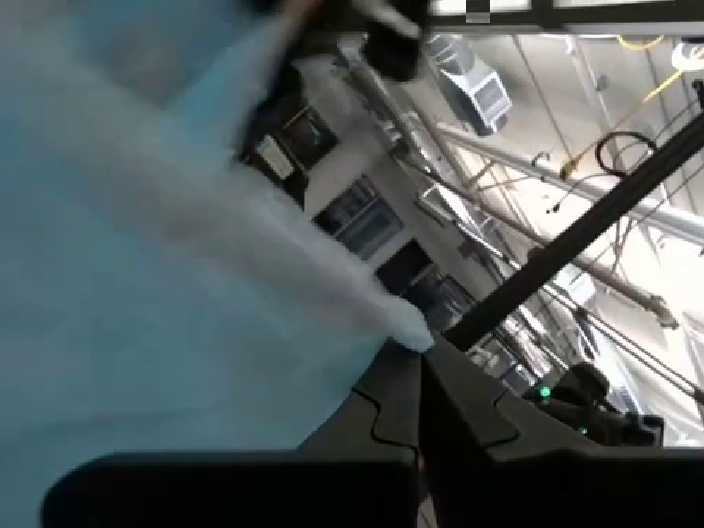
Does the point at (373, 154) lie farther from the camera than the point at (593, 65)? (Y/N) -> Y
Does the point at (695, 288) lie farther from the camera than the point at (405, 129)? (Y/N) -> N
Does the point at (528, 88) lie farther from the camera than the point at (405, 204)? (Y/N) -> N
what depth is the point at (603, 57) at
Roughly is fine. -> 2.8 metres
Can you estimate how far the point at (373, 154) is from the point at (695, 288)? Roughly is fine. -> 3.1 metres
